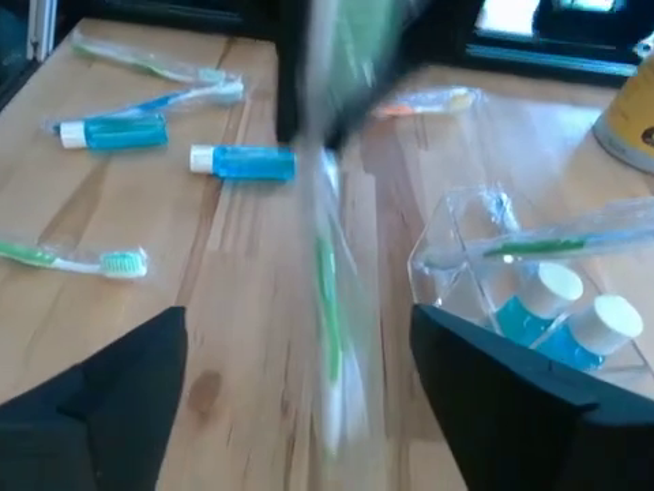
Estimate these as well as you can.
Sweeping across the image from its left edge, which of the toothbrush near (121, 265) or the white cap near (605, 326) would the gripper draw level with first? the toothbrush
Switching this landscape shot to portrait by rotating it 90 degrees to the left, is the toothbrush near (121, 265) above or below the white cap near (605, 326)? below
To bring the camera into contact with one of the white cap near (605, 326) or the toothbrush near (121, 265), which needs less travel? the white cap
